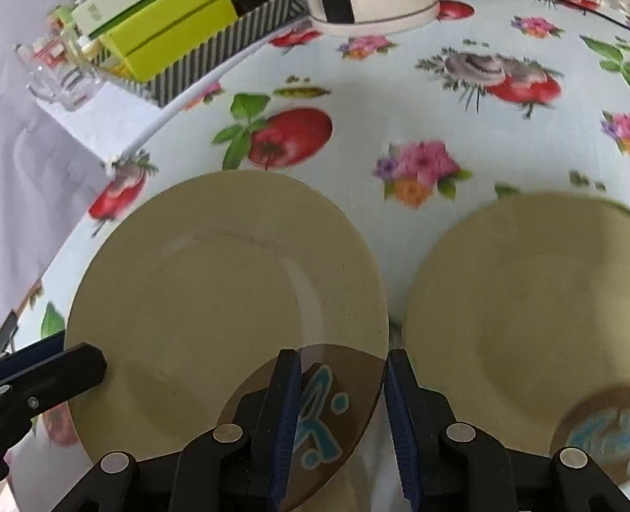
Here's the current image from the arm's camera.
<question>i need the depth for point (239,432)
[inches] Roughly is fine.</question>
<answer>Roughly 3 in.</answer>
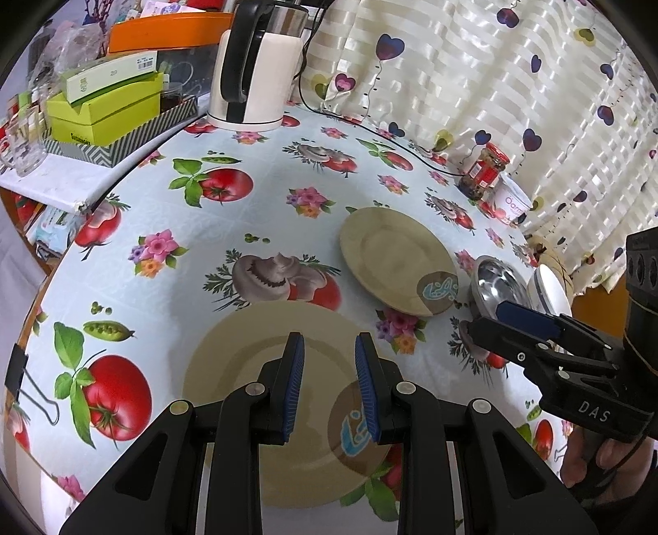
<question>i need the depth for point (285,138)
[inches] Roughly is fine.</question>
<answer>Roughly 15 in.</answer>
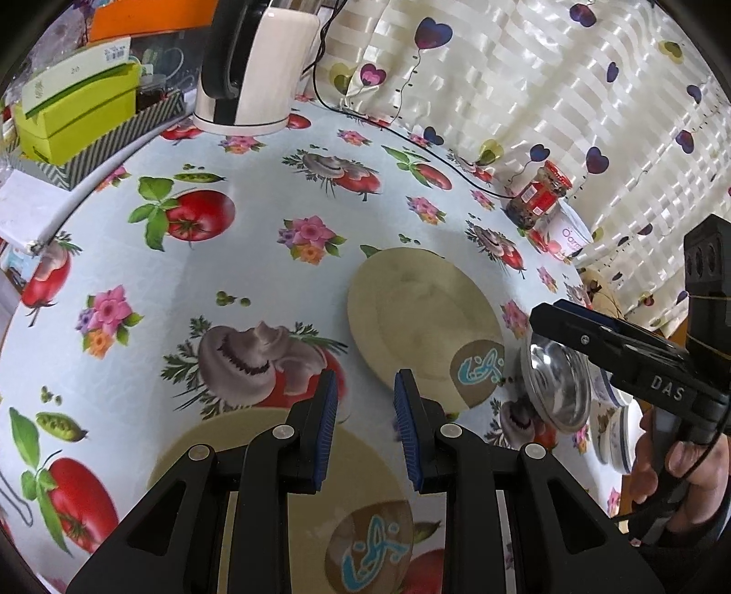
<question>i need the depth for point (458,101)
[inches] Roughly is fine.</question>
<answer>Roughly 15 in.</answer>
